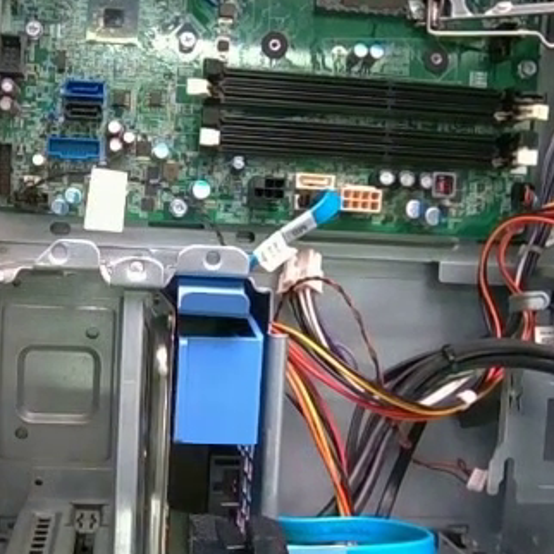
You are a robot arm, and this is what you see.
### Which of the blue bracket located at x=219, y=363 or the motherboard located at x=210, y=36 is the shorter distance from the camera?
the blue bracket

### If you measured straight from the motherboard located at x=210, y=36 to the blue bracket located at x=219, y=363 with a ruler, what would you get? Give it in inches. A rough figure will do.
about 7 inches

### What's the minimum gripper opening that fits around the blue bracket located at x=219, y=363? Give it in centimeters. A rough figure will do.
about 2 centimeters

